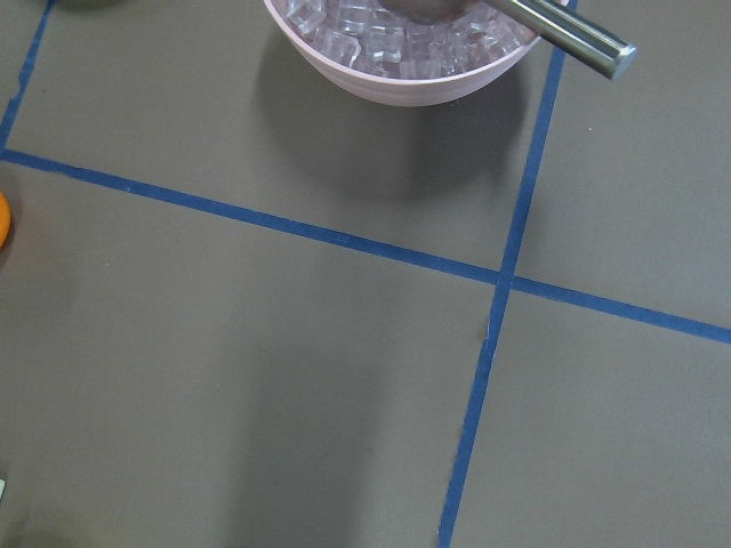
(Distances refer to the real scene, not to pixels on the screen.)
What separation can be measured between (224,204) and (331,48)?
0.136 meters

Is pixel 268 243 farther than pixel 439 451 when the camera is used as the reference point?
Yes

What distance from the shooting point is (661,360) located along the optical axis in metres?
0.363

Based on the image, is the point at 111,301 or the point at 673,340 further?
the point at 111,301

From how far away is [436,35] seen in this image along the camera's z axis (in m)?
0.341

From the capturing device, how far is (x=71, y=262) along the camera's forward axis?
15.49 inches

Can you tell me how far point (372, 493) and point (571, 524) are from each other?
13.3cm

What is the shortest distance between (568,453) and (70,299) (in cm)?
37.1

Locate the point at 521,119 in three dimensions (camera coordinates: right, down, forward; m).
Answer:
(0.115, -0.114, 0.392)

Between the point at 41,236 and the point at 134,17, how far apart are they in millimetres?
188

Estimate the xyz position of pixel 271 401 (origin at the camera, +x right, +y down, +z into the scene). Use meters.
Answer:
(-0.067, 0.091, 0.372)

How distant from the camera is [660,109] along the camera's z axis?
38.8 cm

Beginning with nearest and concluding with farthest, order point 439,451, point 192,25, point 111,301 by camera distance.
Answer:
point 439,451 → point 111,301 → point 192,25

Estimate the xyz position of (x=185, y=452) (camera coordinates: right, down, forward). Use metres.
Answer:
(-0.127, 0.126, 0.369)

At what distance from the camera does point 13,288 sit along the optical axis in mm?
393

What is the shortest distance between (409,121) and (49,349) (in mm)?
314

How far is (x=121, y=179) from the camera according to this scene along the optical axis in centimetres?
40.1

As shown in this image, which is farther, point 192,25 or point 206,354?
point 192,25

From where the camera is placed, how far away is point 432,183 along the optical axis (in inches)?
15.29

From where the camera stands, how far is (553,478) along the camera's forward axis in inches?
13.98

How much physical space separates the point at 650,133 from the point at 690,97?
0.041 metres

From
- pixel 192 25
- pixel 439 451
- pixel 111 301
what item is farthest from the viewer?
pixel 192 25

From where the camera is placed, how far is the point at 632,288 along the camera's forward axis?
370 mm
